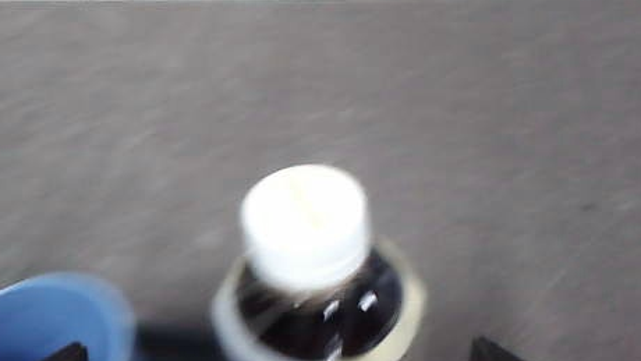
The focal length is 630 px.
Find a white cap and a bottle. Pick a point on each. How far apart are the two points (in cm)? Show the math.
White cap: pixel (303, 215), depth ≈ 15.3 cm
Bottle: pixel (318, 310), depth ≈ 15.9 cm
Gap across the image ≈ 2.5 cm
Depth gap = 15.9 - 15.3 = 0.6 cm
Total distance = √(gap across the image² + depth gap²) = √(2.5² + 0.6²) = 2.6 cm
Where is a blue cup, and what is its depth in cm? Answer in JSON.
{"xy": [31, 319], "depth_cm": 28.1}
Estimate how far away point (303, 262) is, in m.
0.150
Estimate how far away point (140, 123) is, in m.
0.522
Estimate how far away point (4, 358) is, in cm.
28.2
